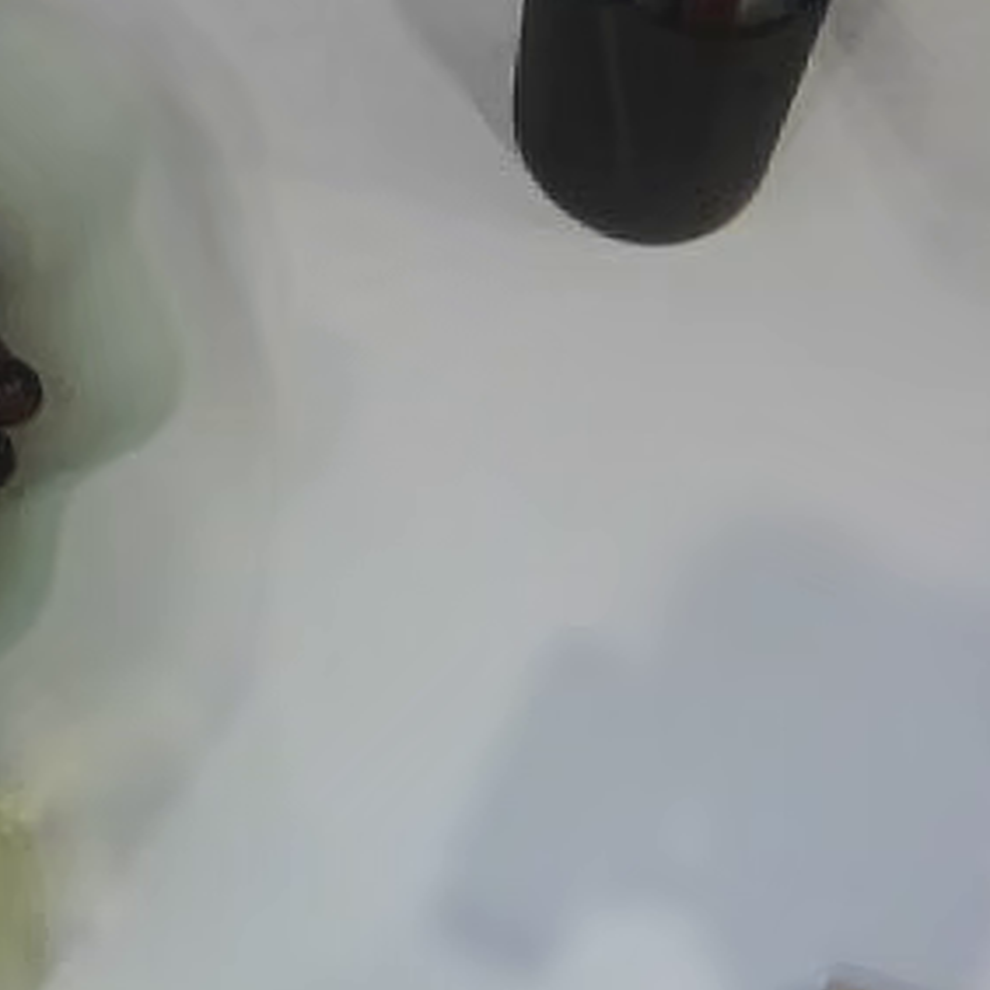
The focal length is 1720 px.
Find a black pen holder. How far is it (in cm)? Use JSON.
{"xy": [659, 96], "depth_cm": 45.0}
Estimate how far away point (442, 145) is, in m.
0.517
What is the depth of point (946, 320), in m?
0.537
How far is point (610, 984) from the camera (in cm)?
47.1
